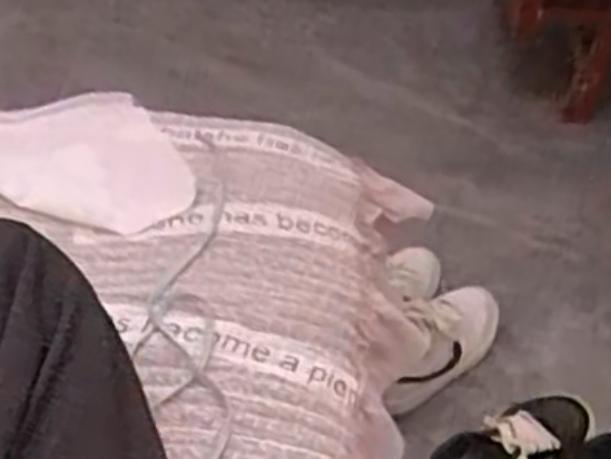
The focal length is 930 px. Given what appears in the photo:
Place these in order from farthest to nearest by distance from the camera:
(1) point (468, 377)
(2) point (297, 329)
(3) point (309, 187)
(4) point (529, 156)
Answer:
(4) point (529, 156), (1) point (468, 377), (3) point (309, 187), (2) point (297, 329)

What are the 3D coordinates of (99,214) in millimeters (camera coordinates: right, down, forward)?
(-159, -12, 717)

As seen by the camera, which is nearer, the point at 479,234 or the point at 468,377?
the point at 468,377

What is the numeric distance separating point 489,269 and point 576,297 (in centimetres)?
14.6

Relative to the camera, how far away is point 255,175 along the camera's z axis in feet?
2.530

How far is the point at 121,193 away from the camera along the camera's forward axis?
728 mm

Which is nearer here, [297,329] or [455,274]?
[297,329]

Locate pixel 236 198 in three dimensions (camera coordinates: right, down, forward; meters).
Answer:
(-0.055, -0.024, 0.739)

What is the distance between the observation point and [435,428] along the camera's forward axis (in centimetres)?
107.8

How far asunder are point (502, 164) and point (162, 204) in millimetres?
963

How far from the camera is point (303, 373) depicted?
2.136 feet

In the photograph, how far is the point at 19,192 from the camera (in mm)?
730

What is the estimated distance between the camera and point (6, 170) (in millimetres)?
743

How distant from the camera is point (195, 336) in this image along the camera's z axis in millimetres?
635

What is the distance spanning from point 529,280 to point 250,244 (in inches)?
31.23

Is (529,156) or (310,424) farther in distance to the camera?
(529,156)

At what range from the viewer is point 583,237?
4.648 ft

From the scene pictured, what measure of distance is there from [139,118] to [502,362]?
2.110ft

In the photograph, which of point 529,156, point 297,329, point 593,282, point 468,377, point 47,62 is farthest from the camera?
point 47,62

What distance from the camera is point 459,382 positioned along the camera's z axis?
1.208 meters

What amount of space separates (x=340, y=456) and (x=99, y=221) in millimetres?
258

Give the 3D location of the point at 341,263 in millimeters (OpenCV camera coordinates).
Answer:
(29, 27, 737)

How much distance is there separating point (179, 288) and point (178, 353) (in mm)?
60
